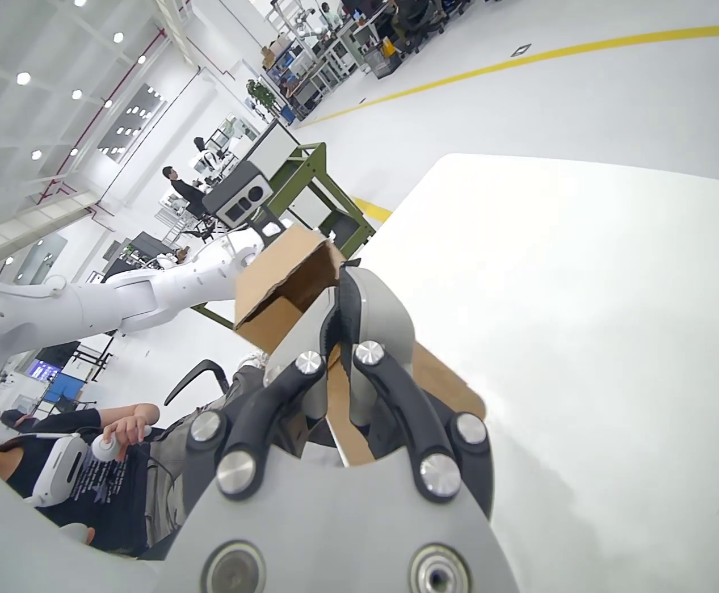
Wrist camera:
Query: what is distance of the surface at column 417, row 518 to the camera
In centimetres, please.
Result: Estimated at 5.3 centimetres.
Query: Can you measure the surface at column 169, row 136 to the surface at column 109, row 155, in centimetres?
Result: Somewhere around 105.3 centimetres.
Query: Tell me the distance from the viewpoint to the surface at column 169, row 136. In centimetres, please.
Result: It's roughly 440.2 centimetres from the lens.
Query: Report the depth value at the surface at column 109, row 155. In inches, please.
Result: I'd say 163.2 inches.
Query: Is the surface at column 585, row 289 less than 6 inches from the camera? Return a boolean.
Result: False
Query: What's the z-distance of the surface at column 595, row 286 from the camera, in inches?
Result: Depth: 12.4 inches.
